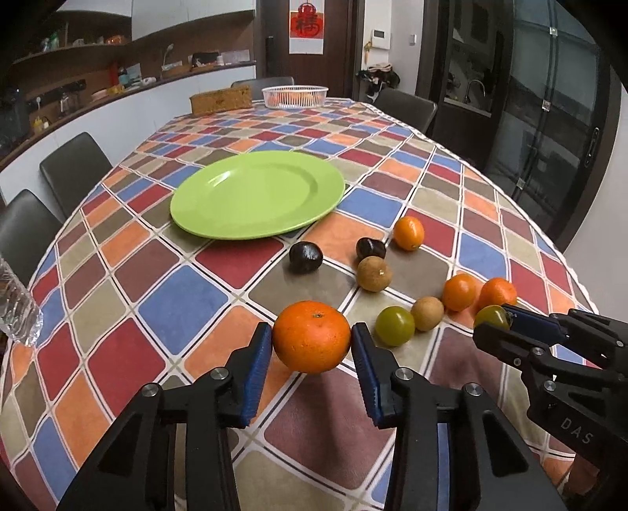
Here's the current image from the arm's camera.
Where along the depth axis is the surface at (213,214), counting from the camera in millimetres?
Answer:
255
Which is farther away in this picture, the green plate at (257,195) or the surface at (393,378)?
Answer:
green plate at (257,195)
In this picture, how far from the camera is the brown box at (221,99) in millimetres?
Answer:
740
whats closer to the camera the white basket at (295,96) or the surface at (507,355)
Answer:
surface at (507,355)
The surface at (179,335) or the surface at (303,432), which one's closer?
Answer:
surface at (303,432)
